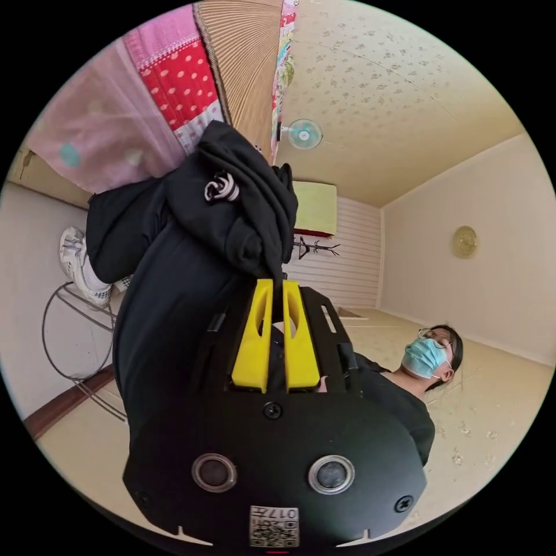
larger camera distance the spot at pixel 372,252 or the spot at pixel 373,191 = The spot at pixel 372,252.
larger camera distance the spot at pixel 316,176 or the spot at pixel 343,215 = The spot at pixel 343,215.
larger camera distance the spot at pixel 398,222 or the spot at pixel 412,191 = The spot at pixel 398,222.
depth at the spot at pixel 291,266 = 2.84 metres.
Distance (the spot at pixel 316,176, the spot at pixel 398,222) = 1.86 metres.
